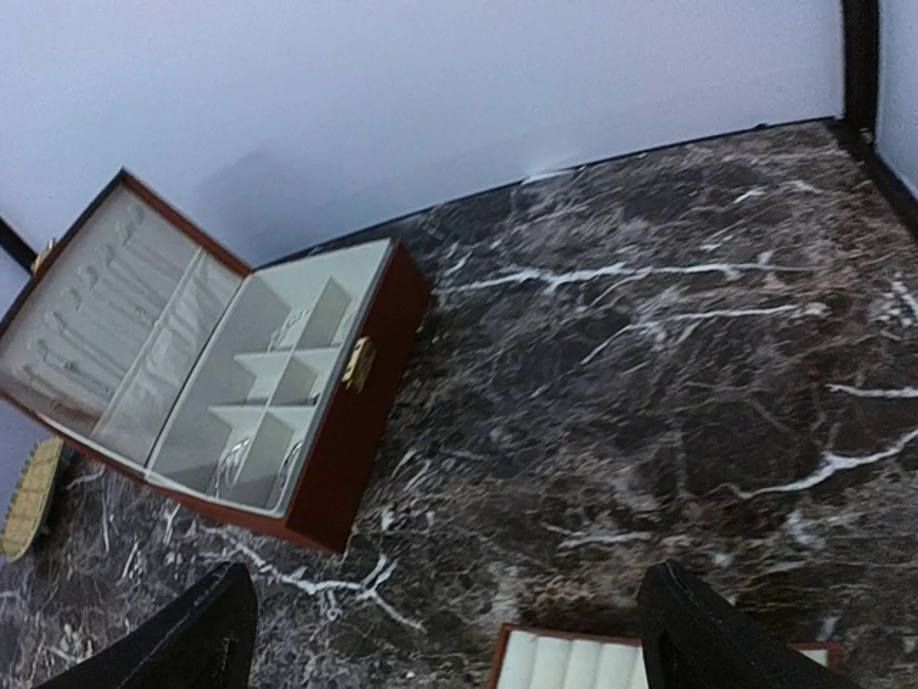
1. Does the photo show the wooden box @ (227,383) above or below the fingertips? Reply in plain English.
The wooden box @ (227,383) appears above the fingertips in the photo.
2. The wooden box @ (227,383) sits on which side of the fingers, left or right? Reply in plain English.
From the hand's current position, the wooden box @ (227,383) is to the left.
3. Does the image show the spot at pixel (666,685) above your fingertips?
No.
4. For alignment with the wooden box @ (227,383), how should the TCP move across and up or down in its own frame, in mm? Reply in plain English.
The alignment correction needed for the wooden box @ (227,383) in the gripper's frame is 193 millimetres left and 116 millimetres down.
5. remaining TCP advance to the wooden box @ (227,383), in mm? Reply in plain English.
To be level with the wooden box @ (227,383), the gripper must still advance 285 millimetres.
